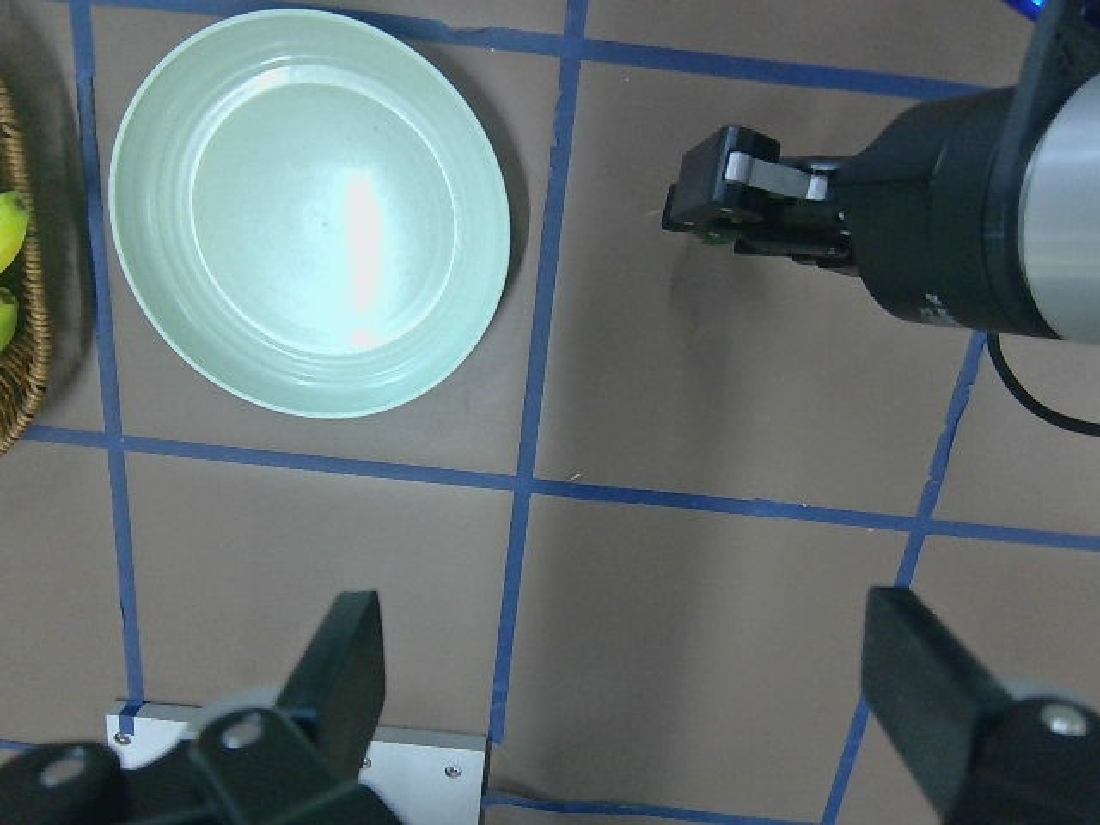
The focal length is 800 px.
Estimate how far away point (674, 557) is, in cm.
48.7
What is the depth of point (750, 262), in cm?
42.2
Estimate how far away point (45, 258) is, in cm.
42.6
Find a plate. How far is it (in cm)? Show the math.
Location: (306, 201)
Edge pixels: (160, 65), (459, 364)
Span in pixels = √((459 - 160)² + (364 - 65)²) = 423 px
Real span ≈ 19.5 cm
Depth = focal length · real span / span in pixels = 800 · 19.5 / 423 = 36.9 cm
